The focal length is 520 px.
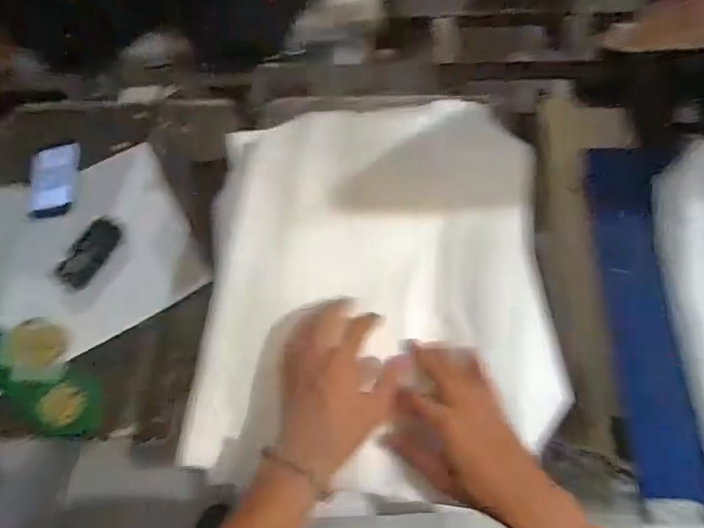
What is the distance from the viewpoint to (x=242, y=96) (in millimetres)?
901

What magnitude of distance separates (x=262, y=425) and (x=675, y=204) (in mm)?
507

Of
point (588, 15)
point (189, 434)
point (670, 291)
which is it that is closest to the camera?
point (189, 434)

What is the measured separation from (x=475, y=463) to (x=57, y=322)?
1.861ft

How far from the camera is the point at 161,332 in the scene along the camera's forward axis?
715 millimetres

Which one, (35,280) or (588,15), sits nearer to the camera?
(35,280)

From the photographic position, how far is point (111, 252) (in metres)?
0.739

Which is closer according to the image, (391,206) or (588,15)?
(391,206)

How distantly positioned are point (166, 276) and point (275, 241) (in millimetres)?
232

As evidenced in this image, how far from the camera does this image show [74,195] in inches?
31.05

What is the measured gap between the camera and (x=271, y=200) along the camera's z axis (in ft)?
1.958

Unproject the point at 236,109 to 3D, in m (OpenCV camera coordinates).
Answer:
(-0.204, -0.271, 0.907)

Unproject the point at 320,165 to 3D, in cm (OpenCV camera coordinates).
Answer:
(-3.8, -11.5, 61.2)

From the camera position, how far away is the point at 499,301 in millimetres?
555

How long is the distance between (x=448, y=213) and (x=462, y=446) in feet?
0.848

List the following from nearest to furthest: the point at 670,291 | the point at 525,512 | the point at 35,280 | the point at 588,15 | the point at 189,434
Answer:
the point at 525,512 < the point at 189,434 < the point at 670,291 < the point at 35,280 < the point at 588,15

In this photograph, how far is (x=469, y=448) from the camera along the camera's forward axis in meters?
0.436

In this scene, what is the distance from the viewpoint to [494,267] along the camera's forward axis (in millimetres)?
564

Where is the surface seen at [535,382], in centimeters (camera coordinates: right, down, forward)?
(18.7, 12.1, 54.4)

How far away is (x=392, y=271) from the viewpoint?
0.585 m

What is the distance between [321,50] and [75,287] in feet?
1.791

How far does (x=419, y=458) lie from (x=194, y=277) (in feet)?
1.370
